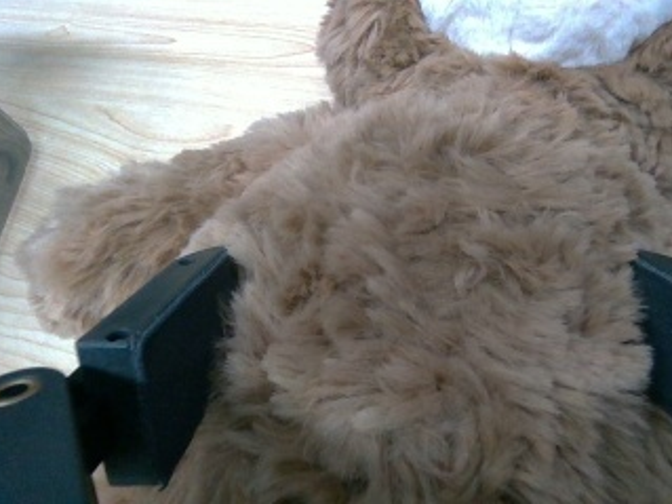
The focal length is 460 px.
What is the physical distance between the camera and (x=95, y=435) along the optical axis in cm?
6.5

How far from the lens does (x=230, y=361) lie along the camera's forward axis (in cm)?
8.4

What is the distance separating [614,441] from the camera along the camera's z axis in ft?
0.23

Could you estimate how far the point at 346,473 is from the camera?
7.4 cm

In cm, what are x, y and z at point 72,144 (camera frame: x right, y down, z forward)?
(-15.2, -6.2, 27.9)

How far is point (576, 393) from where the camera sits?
0.07 meters

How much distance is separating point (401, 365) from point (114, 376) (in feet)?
0.14

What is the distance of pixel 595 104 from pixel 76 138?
276 millimetres

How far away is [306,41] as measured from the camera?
10.32 inches

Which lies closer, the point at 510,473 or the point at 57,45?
the point at 510,473

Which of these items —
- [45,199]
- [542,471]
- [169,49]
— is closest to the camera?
[542,471]

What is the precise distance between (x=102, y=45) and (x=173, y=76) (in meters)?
0.07

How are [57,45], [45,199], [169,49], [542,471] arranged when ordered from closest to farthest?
1. [542,471]
2. [45,199]
3. [169,49]
4. [57,45]

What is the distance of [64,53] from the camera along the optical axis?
32.2 cm

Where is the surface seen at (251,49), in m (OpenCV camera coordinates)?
(-0.049, -0.118, 0.272)

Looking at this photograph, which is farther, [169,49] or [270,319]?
[169,49]

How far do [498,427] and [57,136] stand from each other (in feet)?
0.99

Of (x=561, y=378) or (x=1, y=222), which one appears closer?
(x=561, y=378)

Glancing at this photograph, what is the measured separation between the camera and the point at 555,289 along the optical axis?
0.08 metres

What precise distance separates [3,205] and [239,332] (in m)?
0.25

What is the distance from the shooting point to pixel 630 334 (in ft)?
0.25

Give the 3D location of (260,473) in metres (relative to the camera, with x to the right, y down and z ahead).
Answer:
(-0.012, 0.037, 0.077)
